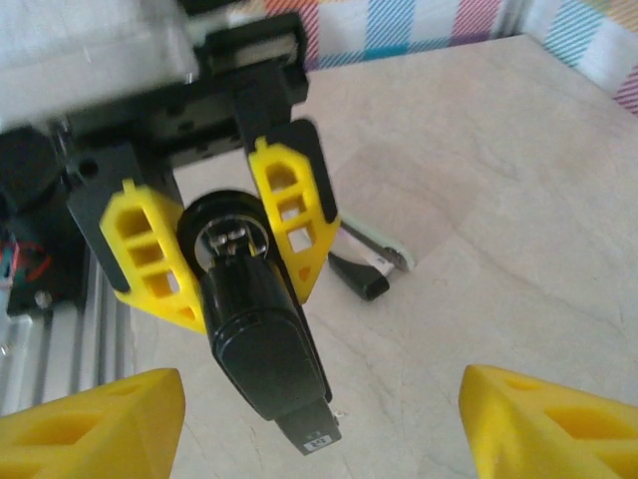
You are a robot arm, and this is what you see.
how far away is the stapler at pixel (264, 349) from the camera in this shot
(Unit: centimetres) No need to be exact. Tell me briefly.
From where the picture was taken, the stapler at pixel (264, 349) is about 11 centimeters away.
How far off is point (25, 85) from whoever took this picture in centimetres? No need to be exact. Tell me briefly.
The distance from the camera to point (25, 85) is 7 centimeters.
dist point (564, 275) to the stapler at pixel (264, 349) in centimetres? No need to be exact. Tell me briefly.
The distance of point (564, 275) from the stapler at pixel (264, 349) is about 39 centimeters.
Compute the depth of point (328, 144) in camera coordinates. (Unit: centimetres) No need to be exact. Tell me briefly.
The camera sees point (328, 144) at a depth of 53 centimeters.
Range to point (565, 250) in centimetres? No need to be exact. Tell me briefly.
The depth of point (565, 250) is 42 centimeters.
